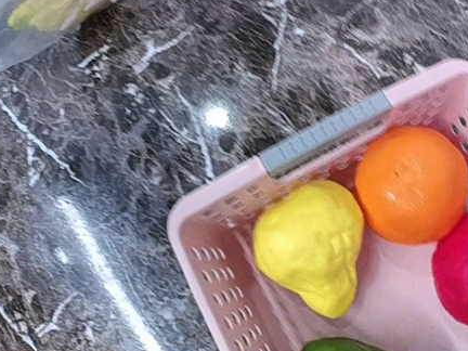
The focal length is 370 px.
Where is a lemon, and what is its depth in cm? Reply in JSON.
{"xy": [307, 237], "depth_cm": 20.3}
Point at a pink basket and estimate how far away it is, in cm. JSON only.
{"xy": [261, 324], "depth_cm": 25.6}
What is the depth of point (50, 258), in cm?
31.9
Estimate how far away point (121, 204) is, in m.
0.309
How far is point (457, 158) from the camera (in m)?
0.192
